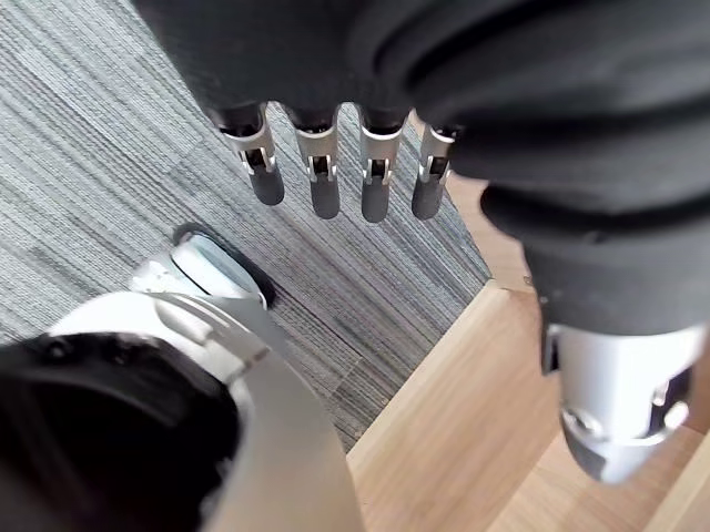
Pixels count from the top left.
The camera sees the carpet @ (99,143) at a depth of 51 centimetres.
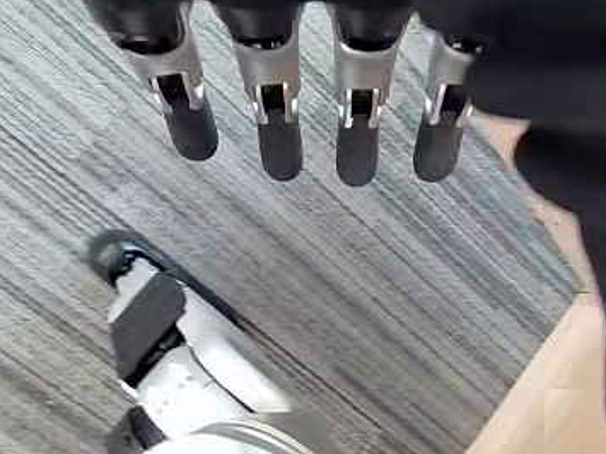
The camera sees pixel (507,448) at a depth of 60 centimetres.
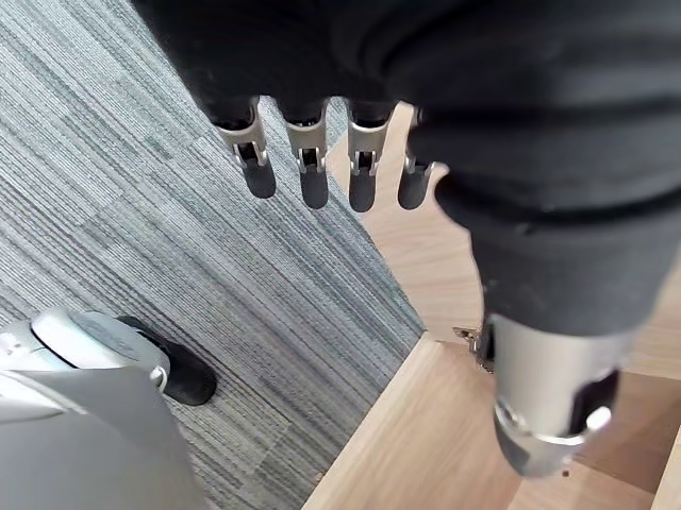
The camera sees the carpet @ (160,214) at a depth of 54 centimetres.
